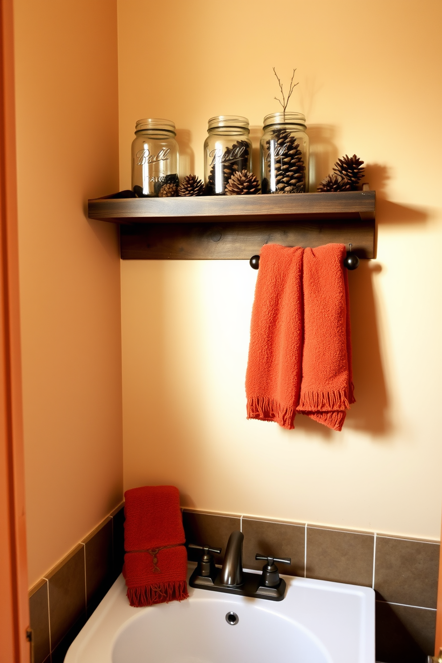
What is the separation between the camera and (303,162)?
1263mm

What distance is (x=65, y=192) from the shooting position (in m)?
1.22

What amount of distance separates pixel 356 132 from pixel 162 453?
3.33 feet

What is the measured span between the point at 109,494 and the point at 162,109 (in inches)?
42.6

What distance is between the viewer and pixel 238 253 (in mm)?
1395

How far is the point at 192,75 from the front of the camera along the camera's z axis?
1.39m

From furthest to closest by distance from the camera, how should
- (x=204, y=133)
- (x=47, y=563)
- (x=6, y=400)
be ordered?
1. (x=204, y=133)
2. (x=47, y=563)
3. (x=6, y=400)

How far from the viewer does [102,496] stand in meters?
1.44

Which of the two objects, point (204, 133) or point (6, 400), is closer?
point (6, 400)

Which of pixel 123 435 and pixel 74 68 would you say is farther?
pixel 123 435

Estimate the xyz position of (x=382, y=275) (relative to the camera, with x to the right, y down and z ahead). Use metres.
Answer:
(0.41, -0.14, 1.32)

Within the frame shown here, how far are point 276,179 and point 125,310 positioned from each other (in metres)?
0.57

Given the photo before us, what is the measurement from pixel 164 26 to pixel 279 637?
5.27ft

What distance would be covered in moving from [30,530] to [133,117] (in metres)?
1.08

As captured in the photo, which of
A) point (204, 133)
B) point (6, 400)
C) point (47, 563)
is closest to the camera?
point (6, 400)

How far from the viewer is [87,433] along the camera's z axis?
53.4 inches

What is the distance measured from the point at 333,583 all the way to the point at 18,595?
37.5 inches

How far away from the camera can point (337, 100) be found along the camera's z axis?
4.28 ft

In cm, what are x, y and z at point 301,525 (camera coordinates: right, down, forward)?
(22, 53, 142)

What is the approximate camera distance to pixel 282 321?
129 centimetres

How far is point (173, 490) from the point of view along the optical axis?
1458 mm

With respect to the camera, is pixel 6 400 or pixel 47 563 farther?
pixel 47 563

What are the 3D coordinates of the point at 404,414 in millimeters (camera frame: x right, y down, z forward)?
(471, 213, 1340)
